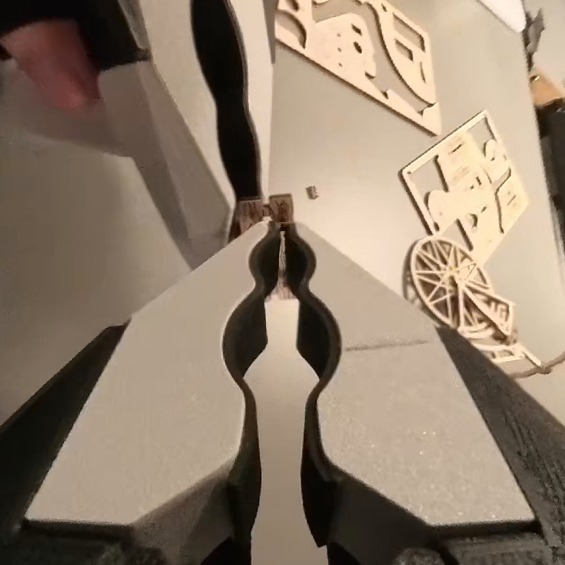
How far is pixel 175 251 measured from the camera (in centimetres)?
21.8

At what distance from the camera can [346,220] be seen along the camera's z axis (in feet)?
0.97

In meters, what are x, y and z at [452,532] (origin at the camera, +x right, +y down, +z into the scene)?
(0.020, 0.030, 0.064)

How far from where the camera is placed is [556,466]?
7.1cm

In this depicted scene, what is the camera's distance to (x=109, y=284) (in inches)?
7.70

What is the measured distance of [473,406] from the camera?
0.264 feet

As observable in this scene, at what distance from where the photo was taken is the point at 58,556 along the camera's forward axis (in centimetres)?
6.2

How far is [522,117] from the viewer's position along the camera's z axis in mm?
511

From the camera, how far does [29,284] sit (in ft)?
0.58

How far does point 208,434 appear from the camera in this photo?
7.6 centimetres
